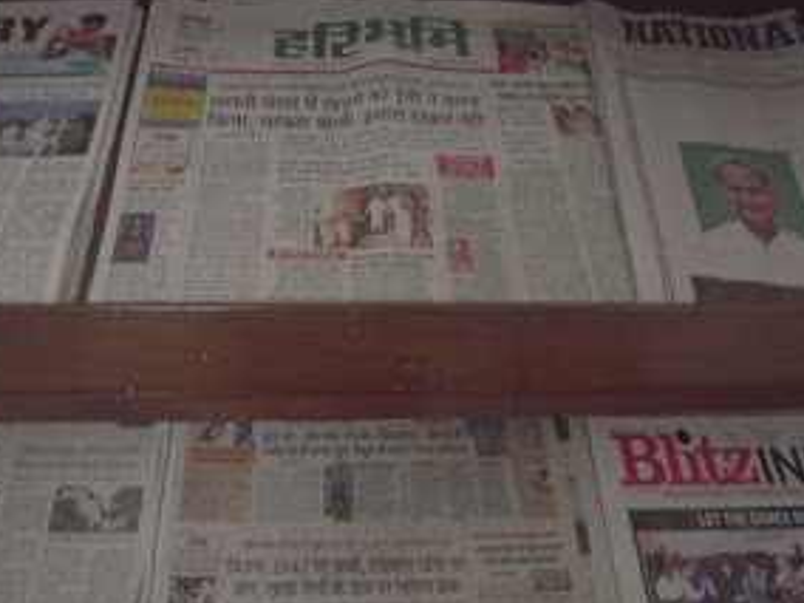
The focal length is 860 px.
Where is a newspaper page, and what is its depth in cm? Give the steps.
Pixel: (363, 157)
Opposite edges: (120, 157), (607, 162)
Apparent span = sqrt((607 - 120)^2 + (162 - 157)^2) = 487 px
Real span ≈ 34.0 cm
Distance = focal length * real span / apparent span = 860 * 34.0 / 487 = 60.0 cm
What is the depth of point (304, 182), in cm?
58.9
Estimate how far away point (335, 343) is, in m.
0.47
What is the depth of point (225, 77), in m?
0.64
